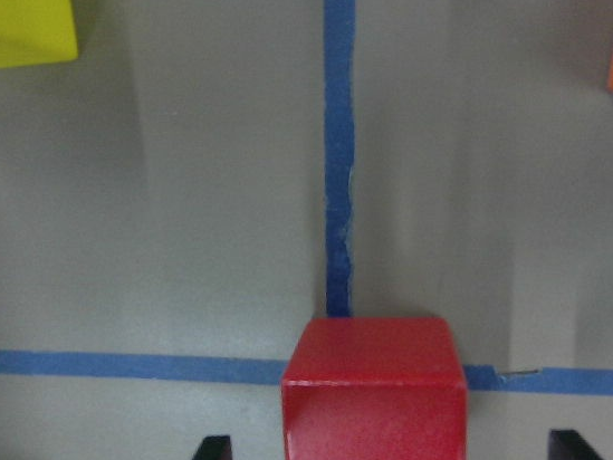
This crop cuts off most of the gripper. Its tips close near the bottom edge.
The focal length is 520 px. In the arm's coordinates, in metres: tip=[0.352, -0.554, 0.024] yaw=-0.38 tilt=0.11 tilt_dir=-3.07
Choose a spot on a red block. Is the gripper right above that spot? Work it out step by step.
Red block: pixel (374, 418)
Going straight down, the gripper lands at: (386, 443)
Gap right in the picture ~ -0.002 m
Gap up in the picture ~ 0.019 m
Picture right, in the arm's axes = (cos(yaw), sin(yaw)) = (cos(-0.38), sin(-0.38)) = (0.929, -0.371)
Picture up, in the arm's axes = (-sin(yaw), cos(yaw)) = (0.371, 0.929)
Move = gap right * picture right + gap up * picture up = -0.002 * (0.929, -0.371) + 0.019 * (0.371, 0.929) = (0.005, 0.018) m
Goal = tip + move = (0.352, -0.554) + (0.005, 0.018) = (0.357, -0.536) m
Distance to move = sqrt(0.005**2 + 0.018**2) = 0.019 m
Lined up (within 0.02 m)? 0.019 < 0.02, so yes
